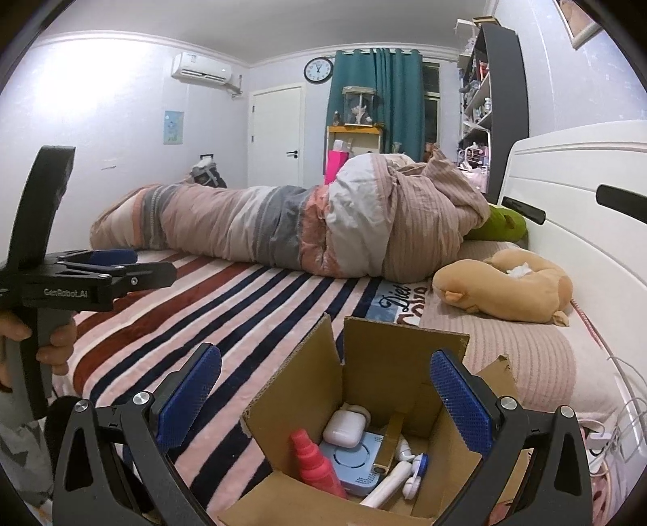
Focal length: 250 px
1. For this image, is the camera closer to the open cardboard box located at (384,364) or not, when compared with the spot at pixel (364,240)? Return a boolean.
true
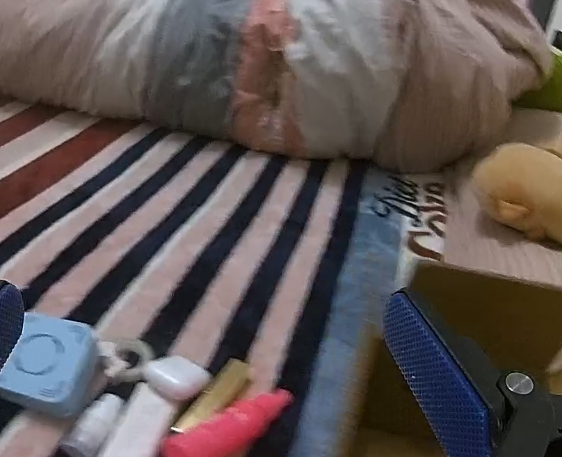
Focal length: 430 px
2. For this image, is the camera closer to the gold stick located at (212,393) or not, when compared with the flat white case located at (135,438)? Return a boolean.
false
